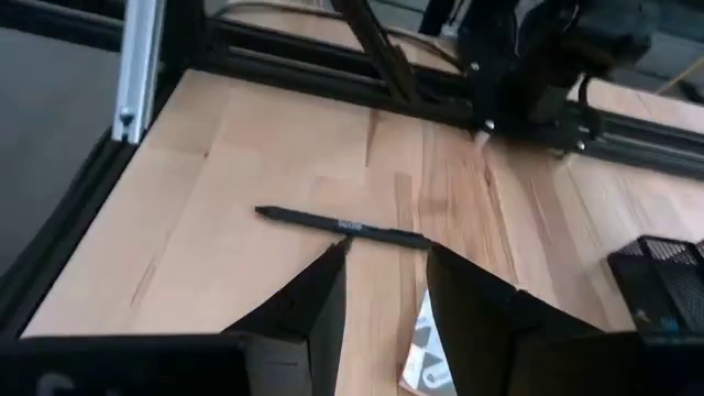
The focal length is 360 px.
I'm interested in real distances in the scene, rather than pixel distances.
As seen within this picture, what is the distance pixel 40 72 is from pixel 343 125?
262mm

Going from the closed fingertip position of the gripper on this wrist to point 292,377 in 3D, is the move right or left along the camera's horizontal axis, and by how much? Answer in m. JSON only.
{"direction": "left", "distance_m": 0.020}

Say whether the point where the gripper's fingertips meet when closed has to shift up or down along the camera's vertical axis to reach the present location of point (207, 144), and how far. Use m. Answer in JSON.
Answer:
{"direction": "up", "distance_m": 0.063}

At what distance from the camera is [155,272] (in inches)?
8.80

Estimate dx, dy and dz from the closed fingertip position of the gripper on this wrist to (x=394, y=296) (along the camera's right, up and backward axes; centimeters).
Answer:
(1.4, -5.0, -14.1)

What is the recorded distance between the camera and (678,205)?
1.271 ft

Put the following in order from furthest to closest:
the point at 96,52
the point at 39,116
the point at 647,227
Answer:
the point at 647,227 > the point at 96,52 > the point at 39,116

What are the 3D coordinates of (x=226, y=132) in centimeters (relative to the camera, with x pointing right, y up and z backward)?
(-11.4, 5.7, -30.6)

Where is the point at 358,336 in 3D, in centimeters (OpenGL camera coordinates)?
(0.0, -8.8, -22.8)

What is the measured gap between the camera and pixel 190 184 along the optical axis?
0.27 meters

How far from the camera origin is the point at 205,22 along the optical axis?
0.33 metres

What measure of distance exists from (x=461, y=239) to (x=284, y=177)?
0.15 meters

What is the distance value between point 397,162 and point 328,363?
0.27 meters

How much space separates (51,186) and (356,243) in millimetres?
215

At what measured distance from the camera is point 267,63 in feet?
1.16

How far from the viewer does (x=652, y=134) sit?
1.429ft

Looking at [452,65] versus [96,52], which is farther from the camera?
[452,65]

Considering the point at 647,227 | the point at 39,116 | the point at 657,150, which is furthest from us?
the point at 657,150

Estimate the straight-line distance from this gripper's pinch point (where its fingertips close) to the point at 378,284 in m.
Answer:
0.15

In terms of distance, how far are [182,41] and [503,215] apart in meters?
0.33

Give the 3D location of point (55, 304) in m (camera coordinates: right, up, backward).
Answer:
(-0.173, -0.060, -0.200)

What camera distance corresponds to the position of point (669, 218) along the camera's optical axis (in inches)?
14.57

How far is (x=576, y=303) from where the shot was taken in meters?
0.28

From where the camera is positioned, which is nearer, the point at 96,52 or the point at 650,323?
the point at 650,323

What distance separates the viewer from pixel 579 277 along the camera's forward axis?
297mm

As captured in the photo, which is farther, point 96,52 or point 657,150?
point 657,150

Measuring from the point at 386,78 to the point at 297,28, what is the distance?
0.16 m
